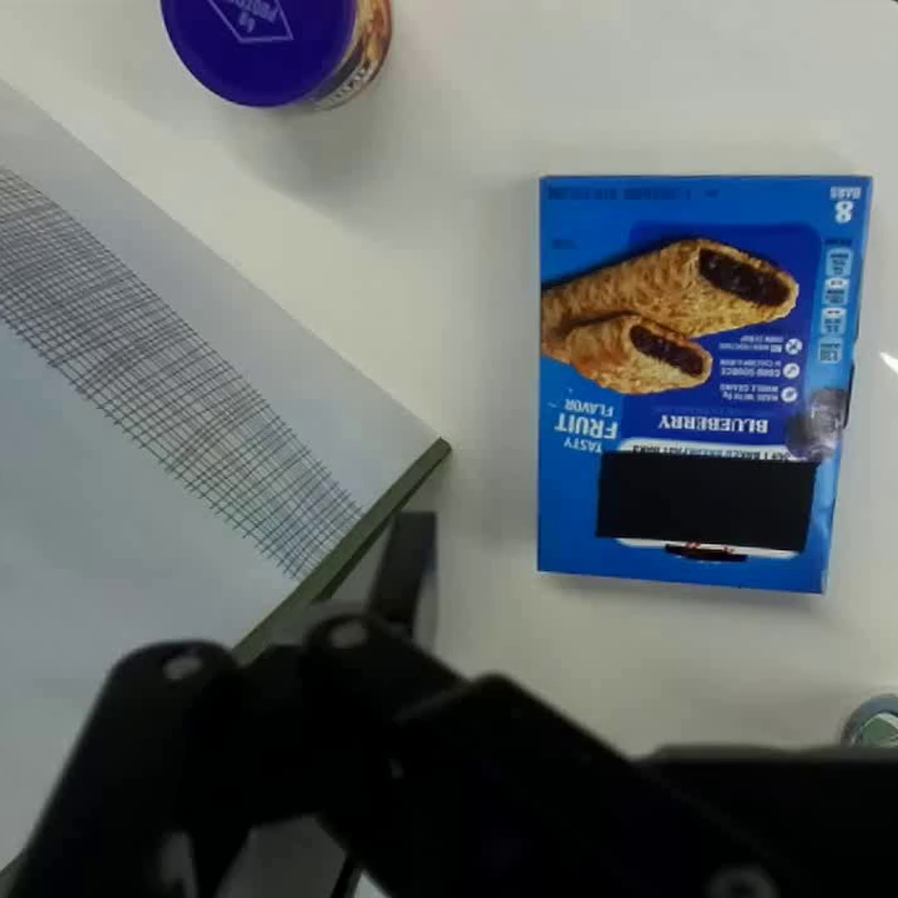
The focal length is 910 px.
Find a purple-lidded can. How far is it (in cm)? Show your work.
Location: (272, 45)
Edge pixels: (177, 54), (386, 54)
Apparent size = 386 - 177 = 209 px
True size ≈ 9.4 cm
Distance from the camera = focal length * true size / apparent size = 910 * 9.4 / 209 = 40.9 cm
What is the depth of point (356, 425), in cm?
46.0
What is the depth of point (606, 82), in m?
0.433
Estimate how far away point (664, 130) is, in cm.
43.5
